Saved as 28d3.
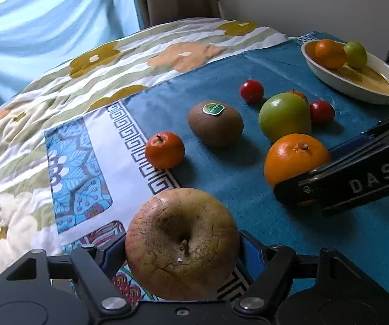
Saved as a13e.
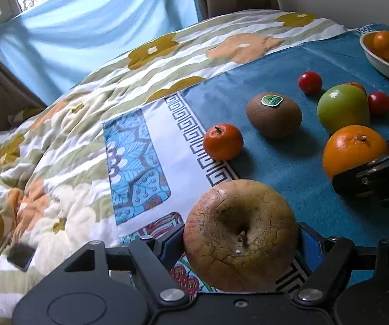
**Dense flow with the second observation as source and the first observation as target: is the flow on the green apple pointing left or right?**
left

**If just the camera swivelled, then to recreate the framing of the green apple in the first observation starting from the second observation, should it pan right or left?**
right

